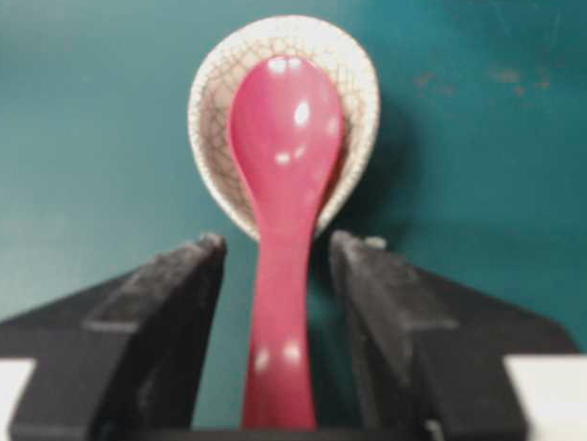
[request] How far does the camera sit from point <586, 160>?
A) 11.2 centimetres B) 40.1 centimetres C) 21.2 centimetres D) 76.1 centimetres
[reply] C)
[request] What is the distance between the camera and point <432, 62>?
A) 24.1 centimetres B) 52.2 centimetres
[reply] A)
[request] How far from the camera would you say point <65, 189> is?
A) 50.2 centimetres B) 74.5 centimetres C) 22.8 centimetres D) 33.8 centimetres
[reply] C)
[request] How much farther into the scene does point <488, 38> lie than point <246, 162>?
A) 9.7 centimetres B) 4.6 centimetres C) 42.8 centimetres D) 20.4 centimetres
[reply] B)
[request] how far is point <246, 162> from point <65, 189> in real life
A) 4.9 centimetres B) 7.6 centimetres
[reply] B)
[request] How far apart are point <457, 165> and point <488, 38> in real space, point to point?
A) 6.3 centimetres B) 13.7 centimetres
[reply] A)
[request] Work out how far point <16, 138> is from the camera's viewpoint.
A) 24.3 centimetres B) 34.0 centimetres
[reply] A)
